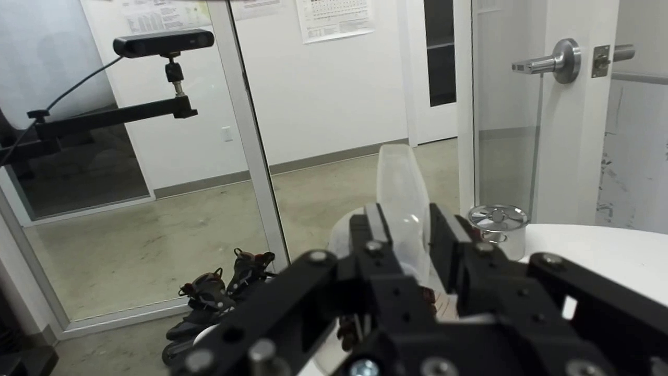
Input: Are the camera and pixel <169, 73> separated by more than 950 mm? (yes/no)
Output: No
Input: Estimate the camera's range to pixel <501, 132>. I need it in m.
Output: Depth: 1.425 m.
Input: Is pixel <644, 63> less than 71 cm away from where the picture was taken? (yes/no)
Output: No
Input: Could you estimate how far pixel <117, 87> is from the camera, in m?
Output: Looks like 2.156 m.
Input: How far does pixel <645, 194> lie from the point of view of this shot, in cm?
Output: Pixel <645, 194> sits about 101.8 cm away.
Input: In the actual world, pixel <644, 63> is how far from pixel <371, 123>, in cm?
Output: About 252.2 cm apart.
